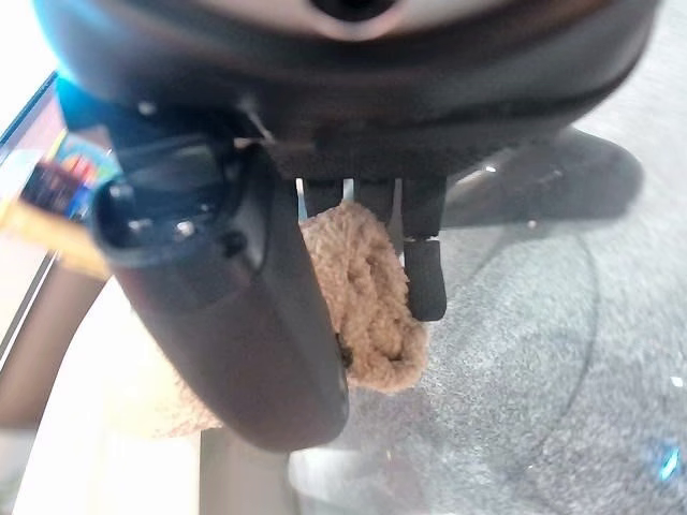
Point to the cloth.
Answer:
(371, 296)

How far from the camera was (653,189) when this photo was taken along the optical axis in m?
0.42

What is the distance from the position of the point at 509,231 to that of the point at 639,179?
17.3 cm

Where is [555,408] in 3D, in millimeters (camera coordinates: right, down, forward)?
(262, 172, 399)

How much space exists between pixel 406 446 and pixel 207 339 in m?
0.54

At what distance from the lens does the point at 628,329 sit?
38.0cm

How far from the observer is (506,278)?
506 millimetres

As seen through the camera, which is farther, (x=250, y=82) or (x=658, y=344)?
(x=658, y=344)

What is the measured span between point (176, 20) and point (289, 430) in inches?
3.67

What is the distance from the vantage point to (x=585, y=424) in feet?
1.22

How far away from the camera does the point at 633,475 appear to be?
1.076 feet

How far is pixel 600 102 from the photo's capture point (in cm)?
6.1

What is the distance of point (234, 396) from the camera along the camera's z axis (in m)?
0.08

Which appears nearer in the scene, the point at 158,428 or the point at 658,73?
the point at 158,428

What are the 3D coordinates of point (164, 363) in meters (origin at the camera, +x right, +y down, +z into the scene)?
(-0.065, 0.035, 0.119)

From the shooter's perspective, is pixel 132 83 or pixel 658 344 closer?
pixel 132 83

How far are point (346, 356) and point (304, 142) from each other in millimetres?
66

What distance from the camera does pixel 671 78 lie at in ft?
1.47
